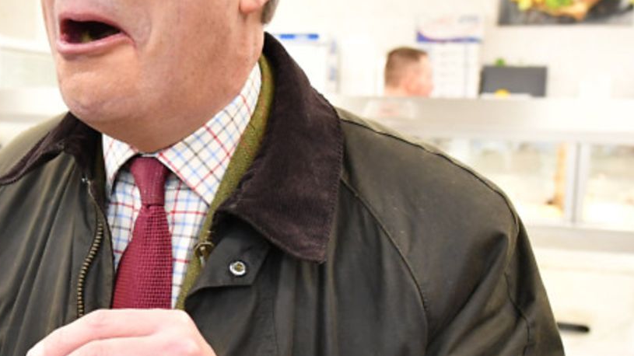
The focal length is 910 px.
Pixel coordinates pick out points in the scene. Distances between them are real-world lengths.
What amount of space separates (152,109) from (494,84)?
615 centimetres

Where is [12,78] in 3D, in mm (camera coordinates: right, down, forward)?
(-1503, -499, 4368)

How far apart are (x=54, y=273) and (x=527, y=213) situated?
2.47 m

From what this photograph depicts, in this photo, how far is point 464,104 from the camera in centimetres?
330

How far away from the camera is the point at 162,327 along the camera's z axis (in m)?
0.83

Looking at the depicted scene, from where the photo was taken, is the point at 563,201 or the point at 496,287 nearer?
the point at 496,287

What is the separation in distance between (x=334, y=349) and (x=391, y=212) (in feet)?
0.59

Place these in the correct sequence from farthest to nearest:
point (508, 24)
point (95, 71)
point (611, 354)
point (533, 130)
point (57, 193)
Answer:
point (508, 24) > point (533, 130) > point (611, 354) > point (57, 193) > point (95, 71)

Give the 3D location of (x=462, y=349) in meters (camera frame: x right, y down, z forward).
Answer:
(0.16, 0.19, 1.04)

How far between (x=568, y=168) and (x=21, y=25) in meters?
7.16

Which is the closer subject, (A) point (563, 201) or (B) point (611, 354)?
(B) point (611, 354)

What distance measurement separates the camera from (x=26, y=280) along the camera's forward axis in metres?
1.19

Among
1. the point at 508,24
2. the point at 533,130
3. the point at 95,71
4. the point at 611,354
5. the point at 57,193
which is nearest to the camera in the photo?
the point at 95,71

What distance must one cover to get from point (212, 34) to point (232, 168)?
18 centimetres

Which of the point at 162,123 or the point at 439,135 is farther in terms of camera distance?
the point at 439,135

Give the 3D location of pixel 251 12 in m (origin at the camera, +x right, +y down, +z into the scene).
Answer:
(-0.08, -0.20, 1.13)

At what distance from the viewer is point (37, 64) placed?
15.4ft

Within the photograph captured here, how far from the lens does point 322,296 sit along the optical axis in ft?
3.54

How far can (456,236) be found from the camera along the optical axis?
3.56 ft

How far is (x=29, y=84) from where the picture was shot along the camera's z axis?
464cm

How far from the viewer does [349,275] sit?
1.09 metres

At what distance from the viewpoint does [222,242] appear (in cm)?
106

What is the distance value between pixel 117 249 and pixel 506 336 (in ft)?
1.62
